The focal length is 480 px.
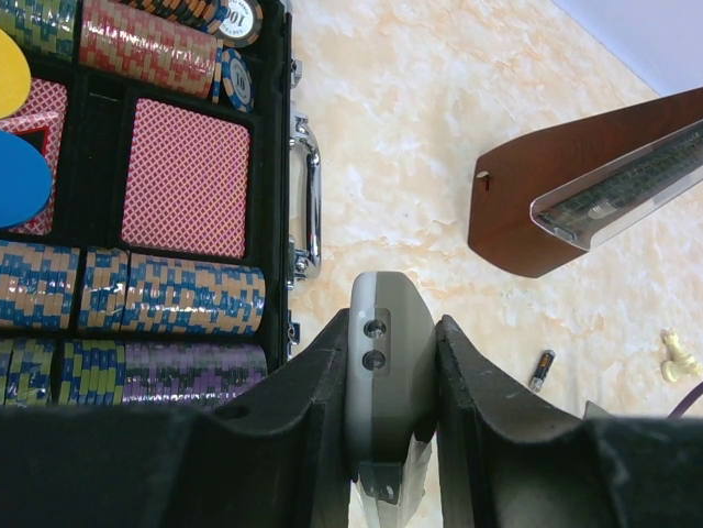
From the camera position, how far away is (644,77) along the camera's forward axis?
720 millimetres

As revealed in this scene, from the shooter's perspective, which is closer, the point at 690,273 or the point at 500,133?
the point at 500,133

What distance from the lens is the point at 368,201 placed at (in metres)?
0.373

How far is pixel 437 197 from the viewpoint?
412 millimetres

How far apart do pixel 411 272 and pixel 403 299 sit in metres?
0.264

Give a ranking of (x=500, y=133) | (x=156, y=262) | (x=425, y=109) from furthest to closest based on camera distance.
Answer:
(x=500, y=133)
(x=425, y=109)
(x=156, y=262)

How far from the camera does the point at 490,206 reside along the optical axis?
0.405 meters

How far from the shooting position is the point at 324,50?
0.392 metres

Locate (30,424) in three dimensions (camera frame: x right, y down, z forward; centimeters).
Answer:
(-2.3, 1.1, 3.6)

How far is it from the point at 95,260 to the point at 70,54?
118 millimetres

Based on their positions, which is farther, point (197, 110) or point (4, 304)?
point (197, 110)

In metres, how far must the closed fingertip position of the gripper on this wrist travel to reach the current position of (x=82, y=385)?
0.147

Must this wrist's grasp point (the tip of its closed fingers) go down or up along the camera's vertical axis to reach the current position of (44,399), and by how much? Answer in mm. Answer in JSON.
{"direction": "down", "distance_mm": 37}

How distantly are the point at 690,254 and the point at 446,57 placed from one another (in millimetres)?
455

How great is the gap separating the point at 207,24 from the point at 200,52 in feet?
0.112

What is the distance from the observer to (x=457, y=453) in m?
0.081

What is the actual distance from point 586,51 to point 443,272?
0.449 m

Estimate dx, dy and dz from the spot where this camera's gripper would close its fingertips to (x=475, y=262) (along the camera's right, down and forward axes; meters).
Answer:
(0.096, -0.021, 0.264)

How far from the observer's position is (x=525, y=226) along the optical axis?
1.217ft

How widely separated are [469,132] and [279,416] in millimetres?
429

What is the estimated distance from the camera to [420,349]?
110mm

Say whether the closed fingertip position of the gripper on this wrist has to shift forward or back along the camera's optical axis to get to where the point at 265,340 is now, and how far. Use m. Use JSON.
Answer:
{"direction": "forward", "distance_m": 0.117}

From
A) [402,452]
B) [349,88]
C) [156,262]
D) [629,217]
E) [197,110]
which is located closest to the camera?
[402,452]

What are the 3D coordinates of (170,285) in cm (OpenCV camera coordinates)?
(-8.8, 1.0, 24.1)

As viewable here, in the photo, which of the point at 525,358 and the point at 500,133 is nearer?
the point at 525,358

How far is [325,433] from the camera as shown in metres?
0.080

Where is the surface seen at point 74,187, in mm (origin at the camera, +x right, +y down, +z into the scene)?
(-144, -40, 261)
